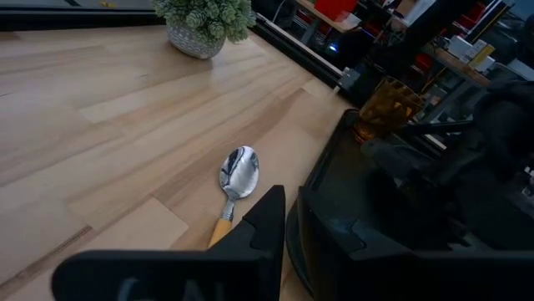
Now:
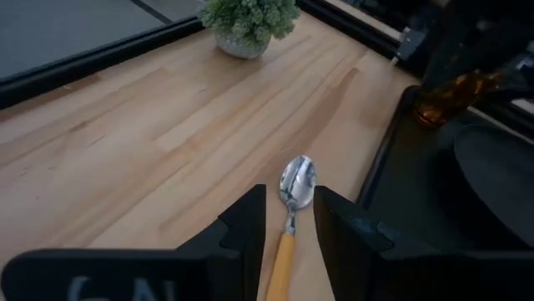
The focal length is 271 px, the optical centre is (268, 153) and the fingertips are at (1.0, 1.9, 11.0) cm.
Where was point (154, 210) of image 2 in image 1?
[66, 177]
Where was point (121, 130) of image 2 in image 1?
[37, 92]
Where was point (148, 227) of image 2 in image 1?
[56, 194]
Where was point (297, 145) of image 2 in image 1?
[241, 140]
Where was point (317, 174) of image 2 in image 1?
[259, 167]
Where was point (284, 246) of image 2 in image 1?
[218, 231]
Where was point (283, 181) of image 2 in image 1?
[223, 170]
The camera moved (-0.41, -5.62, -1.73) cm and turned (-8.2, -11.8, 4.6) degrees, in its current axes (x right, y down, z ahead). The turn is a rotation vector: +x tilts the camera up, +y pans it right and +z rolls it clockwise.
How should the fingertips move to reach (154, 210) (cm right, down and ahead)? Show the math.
Match in image 1: (66, 177)
Lens distortion: small
Corrected for the turn = (66, 177) rotated by (8.2, 11.8, -4.6) degrees = (144, 150)
Disparity in y = 150 - 210 = -60 px
Pixels from centre = 150 - 153 = -3 px
Depth = (focal length * move down - pixels from centre * move ahead) / disparity = (271 * (-5.62) - (-3) * (-1.73)) / (-60) = (-1523.02 - 5.19) / (-60) = -1528.21 / (-60) = 25.5 cm
Right of the camera = (x - centre x) * depth / focal length = (154 - 268) * 25.5 / 271 = -10.7 cm
Down from the camera = (y - centre y) * depth / focal length = (210 - 153) * 25.5 / 271 = 5.4 cm
From the fingertips = (right, down, depth) - fingertips = (-10.7, 5.4, 25.5) - (1.0, 1.9, 11.0) = (-11.7, 3.5, 14.5) cm
Between the fingers? no
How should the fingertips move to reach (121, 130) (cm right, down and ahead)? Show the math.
Match in image 1: (37, 92)
Lens distortion: small
Corrected for the turn = (37, 92) rotated by (8.2, 11.8, -4.6) degrees = (109, 76)
Disparity in y = 76 - 130 = -54 px
Pixels from centre = 76 - 153 = -77 px
Depth = (focal length * move down - pixels from centre * move ahead) / disparity = (271 * (-5.62) - (-77) * (-1.73)) / (-54) = (-1523.02 - 133.21) / (-54) = -1656.23 / (-54) = 30.7 cm
Right of the camera ≈ -16.9 cm
Down from the camera ≈ -2.5 cm
From the fingertips = (right, down, depth) - fingertips = (-16.9, -2.5, 30.7) - (1.0, 1.9, 11.0) = (-17.9, -4.4, 19.7) cm
Between the fingers? no
